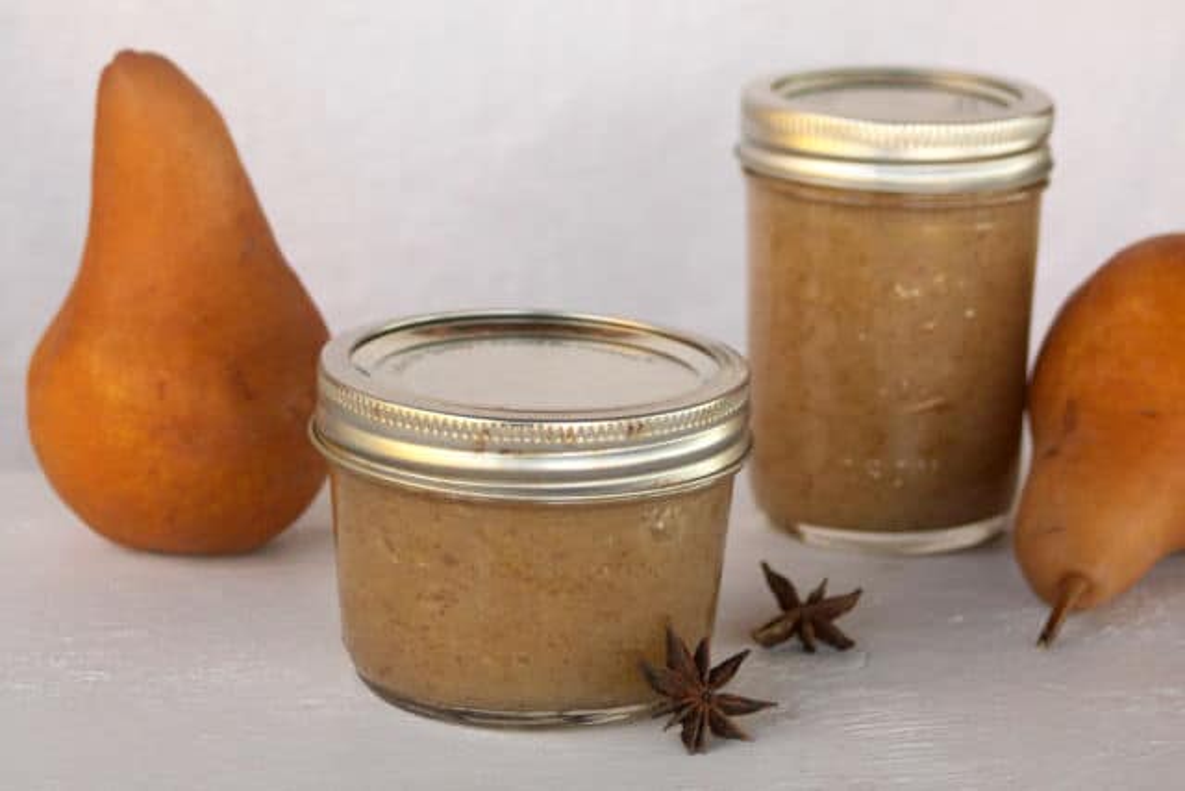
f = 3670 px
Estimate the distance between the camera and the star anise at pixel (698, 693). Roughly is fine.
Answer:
about 710 millimetres
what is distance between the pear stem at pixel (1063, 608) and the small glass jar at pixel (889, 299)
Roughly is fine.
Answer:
about 82 millimetres
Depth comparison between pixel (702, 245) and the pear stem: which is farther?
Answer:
pixel (702, 245)
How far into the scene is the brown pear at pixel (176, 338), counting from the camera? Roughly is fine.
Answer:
about 777 millimetres
